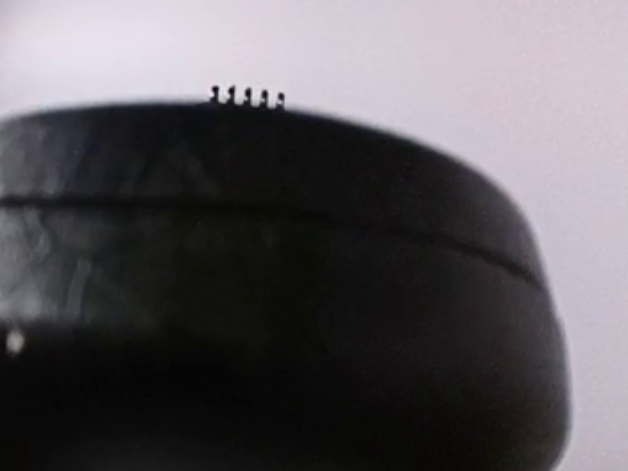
Report the depth value at point (618, 122). -> roughly 0.748 m
how far point (306, 77) from point (618, 122) -> roughly 0.417 m
How far is point (299, 42) from me, looking through this camera? -> roughly 0.681 m
For this image, determine the depth of point (519, 174). -> roughly 0.730 m
Could you work out the distance between point (543, 124) and point (299, 42)? -> roughly 0.314 m
Find the distance between point (186, 45) and the camera. -> roughly 0.663 m
